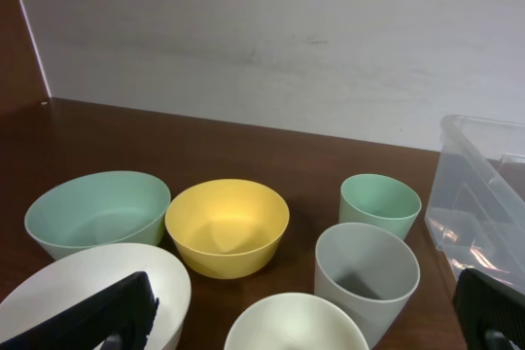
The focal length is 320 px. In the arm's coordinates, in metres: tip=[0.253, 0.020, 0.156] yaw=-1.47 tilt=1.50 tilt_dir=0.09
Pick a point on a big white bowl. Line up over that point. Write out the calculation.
Big white bowl: pixel (79, 275)
Where the gripper would land: below the picture
Gap right in the picture ≈ -0.160 m
Gap up in the picture ≈ 0.102 m
Picture right, in the arm's axes = (cos(yaw), sin(yaw)) = (cos(-1.47), sin(-1.47)) = (0.101, -0.995)
Picture up, in the arm's axes = (-sin(yaw), cos(yaw)) = (0.995, 0.101)
Move = gap right × picture right + gap up × picture up = -0.160 × (0.101, -0.995) + 0.102 × (0.995, 0.101) = (0.085, 0.170) m
New position = tip + move = (0.253, 0.020) + (0.085, 0.170) = (0.338, 0.190) m
Length of the move = √(0.085² + 0.170²) = 0.190 m
Lined up already (within 0.02 m)? 0.190 ≥ 0.02, so no
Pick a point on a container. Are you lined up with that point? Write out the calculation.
Container: pixel (227, 215)
Where the gripper would land: below the picture
Gap right in the picture ≈ -0.074 m
Gap up in the picture ≈ 0.230 m
Picture right, in the arm's axes = (cos(yaw), sin(yaw)) = (cos(-1.47), sin(-1.47)) = (0.101, -0.995)
Picture up, in the arm's axes = (-sin(yaw), cos(yaw)) = (0.995, 0.101)
Move = gap right × picture right + gap up × picture up = -0.074 × (0.101, -0.995) + 0.230 × (0.995, 0.101) = (0.221, 0.097) m
New position = tip + move = (0.253, 0.020) + (0.221, 0.097) = (0.474, 0.117) m
Length of the move = √(0.221² + 0.097²) = 0.241 m
Lined up (within 0.02 m)? 0.241 ≥ 0.02, so no
